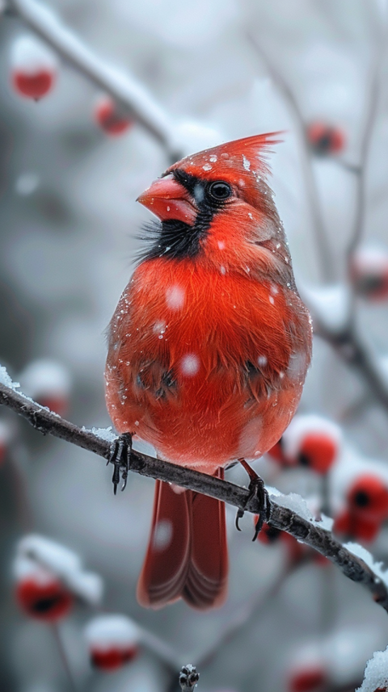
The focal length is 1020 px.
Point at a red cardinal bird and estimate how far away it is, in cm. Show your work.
Position in the image: (206, 351)
Opposite edges: (183, 597), (225, 144)
Apparent span = sqrt((225 - 183)^2 + (597 - 144)^2) = 455 px
Actual span: about 19.5 cm
Distance = focal length * actual span / apparent span = 1020 * 19.5 / 455 = 43.7 cm
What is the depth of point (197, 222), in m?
0.443
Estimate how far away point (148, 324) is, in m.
0.427
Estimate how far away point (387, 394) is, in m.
0.576
